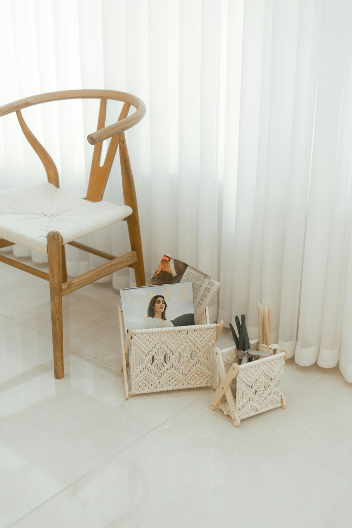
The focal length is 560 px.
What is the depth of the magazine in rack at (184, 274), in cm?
158.3
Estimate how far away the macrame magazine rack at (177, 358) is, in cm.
150.6
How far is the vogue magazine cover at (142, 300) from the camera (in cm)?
153.0
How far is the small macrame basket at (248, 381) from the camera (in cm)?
141.9
